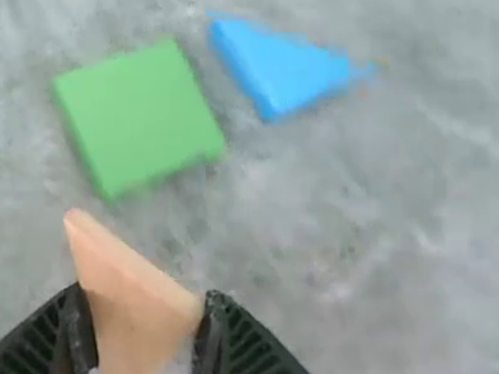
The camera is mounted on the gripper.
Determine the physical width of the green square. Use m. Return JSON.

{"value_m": 0.049}

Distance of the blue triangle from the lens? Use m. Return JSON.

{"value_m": 0.219}

